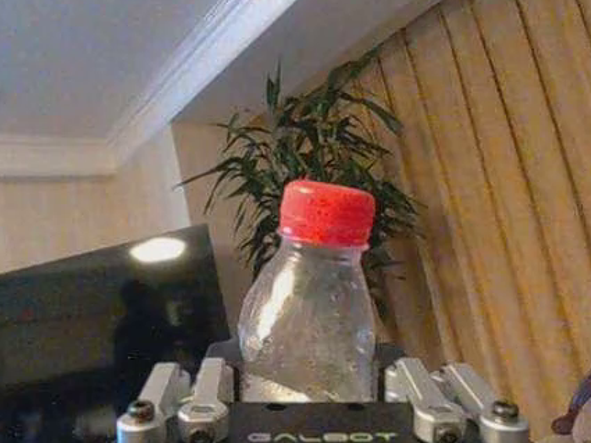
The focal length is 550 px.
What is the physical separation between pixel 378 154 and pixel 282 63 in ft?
2.061

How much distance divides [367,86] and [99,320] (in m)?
1.760

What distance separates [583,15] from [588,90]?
0.280 metres

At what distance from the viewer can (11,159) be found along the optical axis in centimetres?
309.3

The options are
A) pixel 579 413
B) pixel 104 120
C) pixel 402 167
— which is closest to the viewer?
pixel 579 413

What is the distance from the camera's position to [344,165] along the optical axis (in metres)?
2.213

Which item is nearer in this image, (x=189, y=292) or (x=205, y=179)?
(x=189, y=292)

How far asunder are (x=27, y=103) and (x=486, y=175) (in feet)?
7.541

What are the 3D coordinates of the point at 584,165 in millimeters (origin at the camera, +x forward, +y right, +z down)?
(2053, 1075, -207)

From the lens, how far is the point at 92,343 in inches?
95.08

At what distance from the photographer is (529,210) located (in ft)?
7.299

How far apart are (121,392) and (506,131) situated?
1993mm

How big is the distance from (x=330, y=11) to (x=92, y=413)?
1992 mm

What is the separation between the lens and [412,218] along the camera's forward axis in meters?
2.646

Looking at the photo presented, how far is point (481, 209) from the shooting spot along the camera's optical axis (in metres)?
2.388

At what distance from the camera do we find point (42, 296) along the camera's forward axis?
2.483 metres

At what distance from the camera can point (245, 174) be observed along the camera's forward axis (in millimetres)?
2257

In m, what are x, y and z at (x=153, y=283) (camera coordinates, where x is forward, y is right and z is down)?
(2.479, -0.653, 0.289)

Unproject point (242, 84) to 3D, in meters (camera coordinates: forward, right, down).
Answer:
(2.674, -0.261, -0.675)

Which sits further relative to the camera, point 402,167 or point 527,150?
point 402,167

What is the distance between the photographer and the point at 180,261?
250.2 cm

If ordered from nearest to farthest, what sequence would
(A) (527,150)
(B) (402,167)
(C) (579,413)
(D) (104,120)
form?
(C) (579,413), (A) (527,150), (B) (402,167), (D) (104,120)
